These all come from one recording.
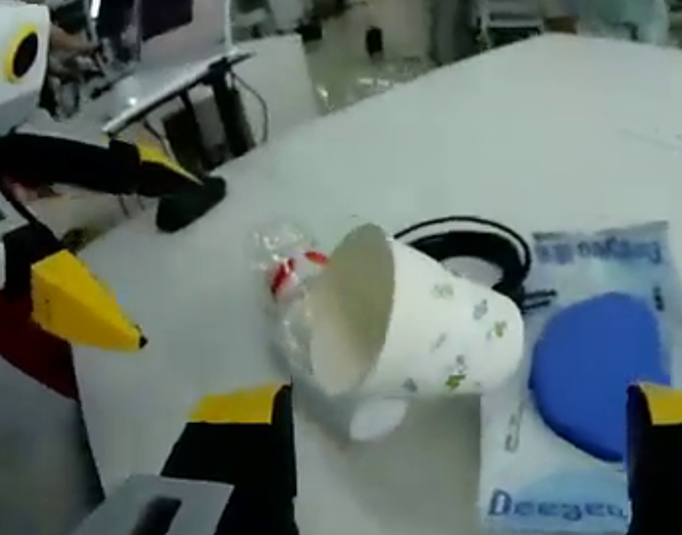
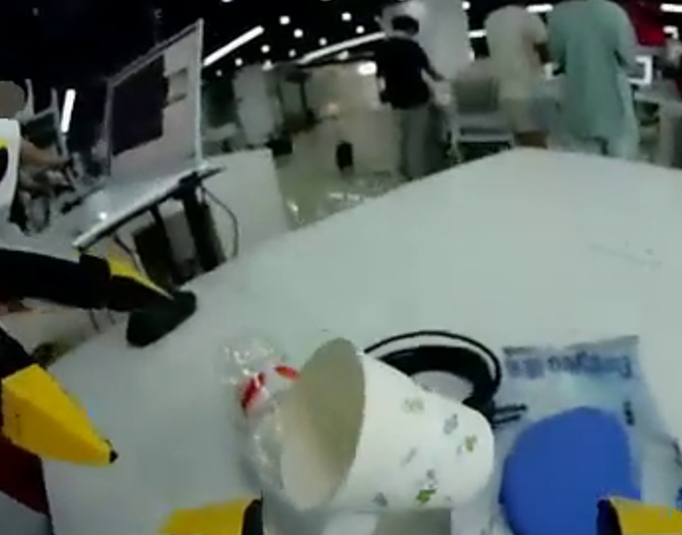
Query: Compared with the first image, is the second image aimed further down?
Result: no
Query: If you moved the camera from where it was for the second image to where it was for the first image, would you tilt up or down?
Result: down
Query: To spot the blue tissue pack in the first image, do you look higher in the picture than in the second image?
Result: yes
